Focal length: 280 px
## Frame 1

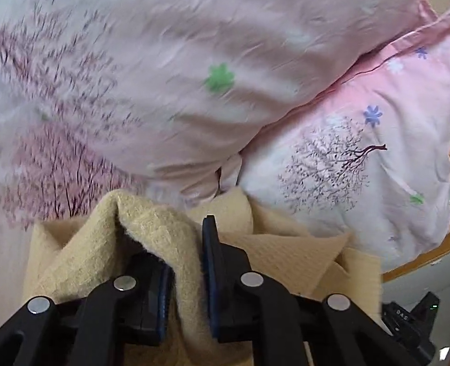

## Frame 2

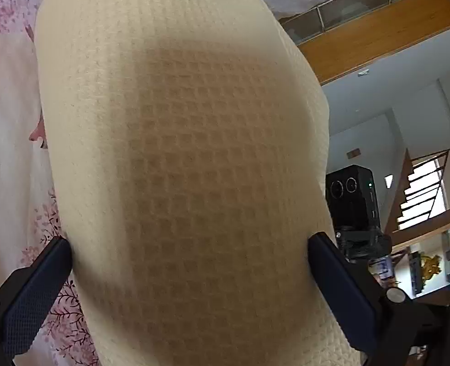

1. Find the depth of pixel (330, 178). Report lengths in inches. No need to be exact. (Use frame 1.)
12 inches.
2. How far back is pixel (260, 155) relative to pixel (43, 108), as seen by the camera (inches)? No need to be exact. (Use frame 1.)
6 inches.
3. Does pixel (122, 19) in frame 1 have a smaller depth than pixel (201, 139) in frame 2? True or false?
False.
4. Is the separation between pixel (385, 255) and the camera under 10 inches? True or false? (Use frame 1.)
False.
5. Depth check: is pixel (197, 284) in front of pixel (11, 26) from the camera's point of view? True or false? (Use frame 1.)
True.
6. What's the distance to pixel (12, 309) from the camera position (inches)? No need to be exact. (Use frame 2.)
2 inches.
